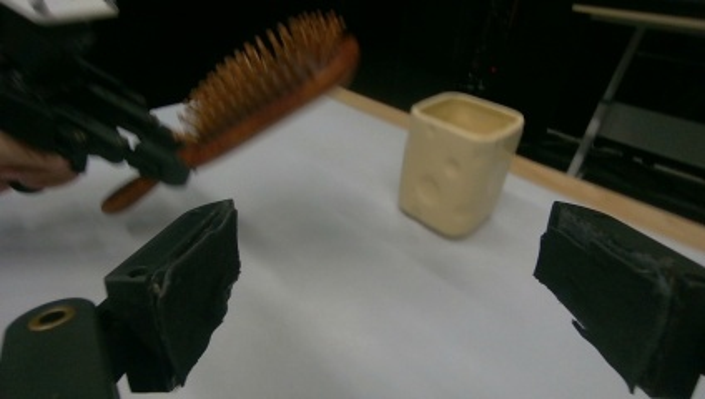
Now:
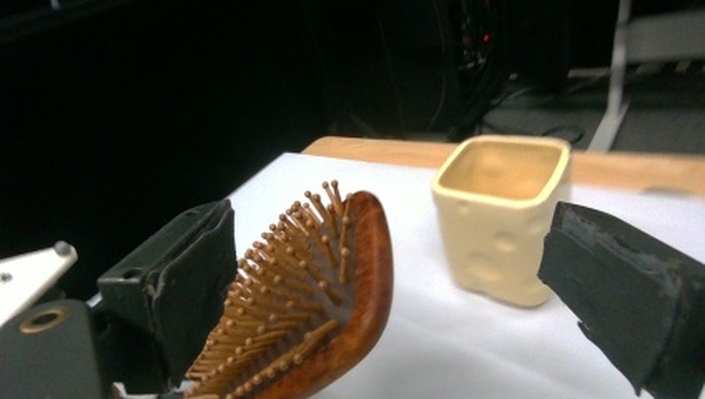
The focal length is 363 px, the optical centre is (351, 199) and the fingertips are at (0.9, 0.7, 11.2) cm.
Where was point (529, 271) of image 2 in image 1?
[463, 201]
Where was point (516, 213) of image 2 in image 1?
[469, 144]
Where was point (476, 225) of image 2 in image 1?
[435, 149]
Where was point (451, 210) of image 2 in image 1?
[421, 132]
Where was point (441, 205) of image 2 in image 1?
[414, 127]
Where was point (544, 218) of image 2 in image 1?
[487, 156]
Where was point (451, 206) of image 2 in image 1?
[422, 129]
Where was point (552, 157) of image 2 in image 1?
[509, 122]
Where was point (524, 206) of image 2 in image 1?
[476, 140]
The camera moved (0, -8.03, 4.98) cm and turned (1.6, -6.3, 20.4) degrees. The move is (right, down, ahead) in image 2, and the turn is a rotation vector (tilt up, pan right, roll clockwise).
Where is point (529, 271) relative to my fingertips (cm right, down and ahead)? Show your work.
Match in image 1: (463, 201)
Lens distortion: small
Without the rotation = (463, 201) rotated by (-1.6, 6.3, -20.4) degrees = (503, 163)
Parallax in y = 163 - 271 = -108 px
Pixels from centre = 163 - 199 = -36 px
Depth = (focal length × move down - pixels from centre × move ahead) / parallax = (363 × (-8.03) - (-36) × 4.98) / (-108) = (-2914.89 - (-179.28)) / (-108) = -2735.61 / (-108) = 25.3 cm
Right of the camera = (x - centre x) × depth / focal length = (529 - 351) × 25.3 / 363 = 12.4 cm
Down from the camera = (y - centre y) × depth / focal length = (271 - 199) × 25.3 / 363 = 5.0 cm
Offset = (right, down, depth) - fingertips = (12.4, 5.0, 25.3) - (0.9, 0.7, 11.2) = (11.5, 4.3, 14.1) cm
Is that point where the fingertips would close? no
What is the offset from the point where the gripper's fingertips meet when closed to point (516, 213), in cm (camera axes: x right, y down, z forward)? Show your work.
Match in image 1: (469, 144)
Lens distortion: small
Without the rotation = (469, 144) rotated by (-1.6, 6.3, -20.4) degrees = (487, 106)
Parallax in y = 106 - 213 = -107 px
Pixels from centre = 106 - 199 = -93 px
Depth = (focal length × move down - pixels from centre × move ahead) / parallax = (363 × (-8.03) - (-93) × 4.98) / (-107) = (-2914.89 - (-463.14)) / (-107) = -2451.75 / (-107) = 22.9 cm
Right of the camera = (x - centre x) × depth / focal length = (516 - 351) × 22.9 / 363 = 10.4 cm
Down from the camera = (y - centre y) × depth / focal length = (213 - 199) × 22.9 / 363 = 0.9 cm
Offset = (right, down, depth) - fingertips = (10.4, 0.9, 22.9) - (0.9, 0.7, 11.2) = (9.5, 0.2, 11.7) cm
Is that point where the fingertips would close? no
